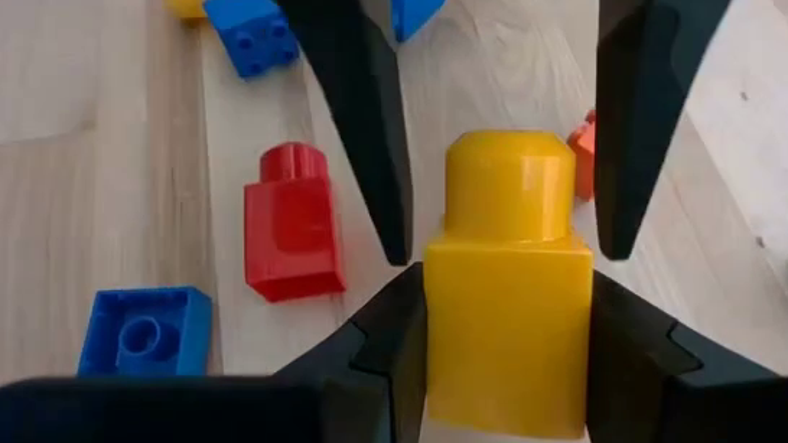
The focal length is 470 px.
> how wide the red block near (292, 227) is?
1.2 inches
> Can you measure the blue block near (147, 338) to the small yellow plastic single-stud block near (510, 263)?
5.5 inches
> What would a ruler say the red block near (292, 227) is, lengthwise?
2.2 inches
